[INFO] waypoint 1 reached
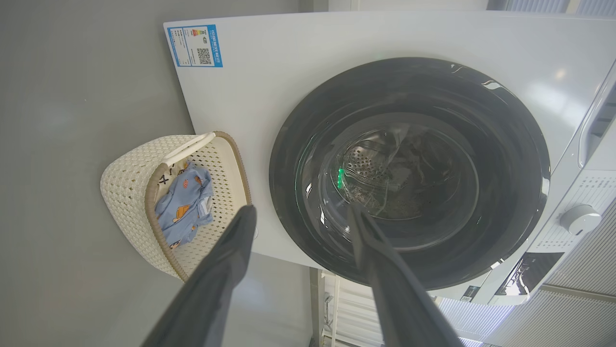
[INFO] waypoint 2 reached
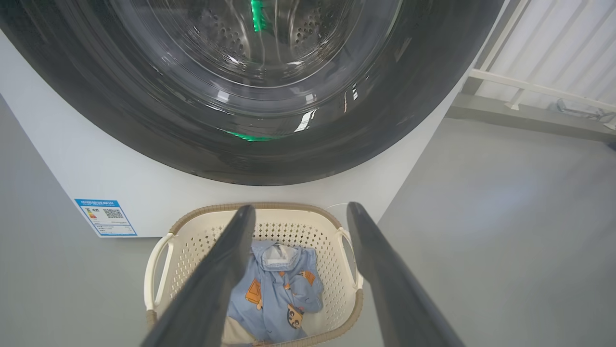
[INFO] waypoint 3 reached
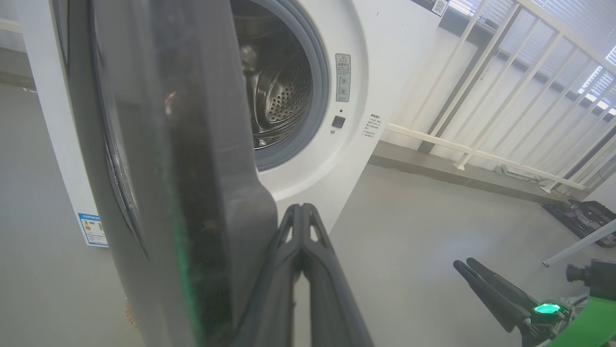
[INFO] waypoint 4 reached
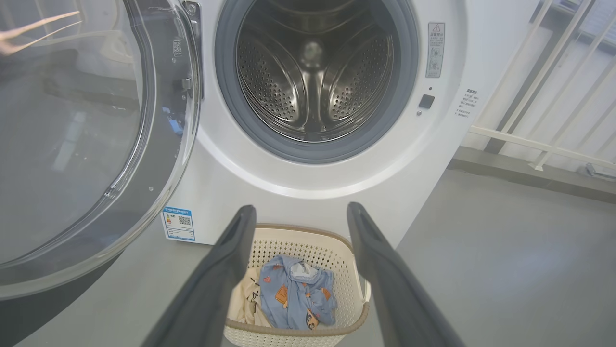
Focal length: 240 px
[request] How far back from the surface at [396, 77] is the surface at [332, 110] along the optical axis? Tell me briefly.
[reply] My estimate is 6.1 cm.
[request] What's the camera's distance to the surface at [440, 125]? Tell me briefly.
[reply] The surface at [440, 125] sits about 42.6 cm away.
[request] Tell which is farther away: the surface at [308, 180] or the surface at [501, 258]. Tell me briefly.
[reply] The surface at [501, 258] is farther.
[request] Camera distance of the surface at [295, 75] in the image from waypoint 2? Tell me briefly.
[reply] Somewhere near 32.6 cm.
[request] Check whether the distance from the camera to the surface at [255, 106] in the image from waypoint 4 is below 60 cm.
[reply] yes
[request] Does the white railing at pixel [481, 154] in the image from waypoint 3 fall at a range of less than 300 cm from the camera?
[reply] yes
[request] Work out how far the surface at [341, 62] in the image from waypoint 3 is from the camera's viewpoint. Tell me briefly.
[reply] The surface at [341, 62] in the image from waypoint 3 sits about 39.8 cm away.
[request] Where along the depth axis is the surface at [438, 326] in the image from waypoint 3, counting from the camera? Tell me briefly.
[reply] It's about 67.4 cm away.
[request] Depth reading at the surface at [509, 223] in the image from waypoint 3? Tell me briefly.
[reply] It's roughly 125.4 cm from the lens.
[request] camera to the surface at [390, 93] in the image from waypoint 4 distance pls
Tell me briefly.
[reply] Looks like 40.8 cm.
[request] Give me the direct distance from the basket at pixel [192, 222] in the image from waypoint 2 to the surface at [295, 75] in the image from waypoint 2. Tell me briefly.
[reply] It's about 28.2 cm.
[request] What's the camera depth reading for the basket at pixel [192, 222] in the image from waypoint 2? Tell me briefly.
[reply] Approximately 38.9 cm.
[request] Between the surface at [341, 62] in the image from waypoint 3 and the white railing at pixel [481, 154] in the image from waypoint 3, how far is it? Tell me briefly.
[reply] 145.7 cm or so.
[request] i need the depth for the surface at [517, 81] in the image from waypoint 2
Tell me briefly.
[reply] 116.8 cm from the camera.
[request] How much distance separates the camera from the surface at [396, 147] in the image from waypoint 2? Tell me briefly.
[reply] It's roughly 39.7 cm from the lens.
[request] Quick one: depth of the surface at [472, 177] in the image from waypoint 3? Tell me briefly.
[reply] 143.4 cm, roughly.
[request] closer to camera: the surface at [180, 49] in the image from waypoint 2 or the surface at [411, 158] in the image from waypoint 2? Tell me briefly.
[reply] Closer: the surface at [180, 49] in the image from waypoint 2
